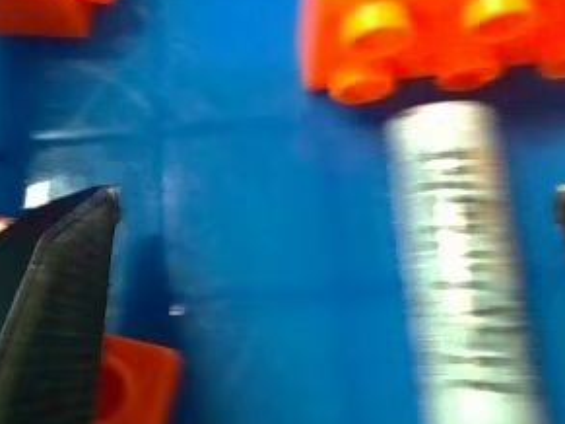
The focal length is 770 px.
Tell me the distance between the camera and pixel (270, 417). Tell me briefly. About 10.6 cm.
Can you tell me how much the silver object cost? No, I can't tell its price from the photo.
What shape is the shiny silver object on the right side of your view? A long cylinder
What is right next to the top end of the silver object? An orange toy brick with studs
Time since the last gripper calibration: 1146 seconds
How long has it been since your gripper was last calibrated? 1146 seconds
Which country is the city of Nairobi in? Kenya
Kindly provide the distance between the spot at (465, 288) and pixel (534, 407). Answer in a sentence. That's roughly 1.8 cm.
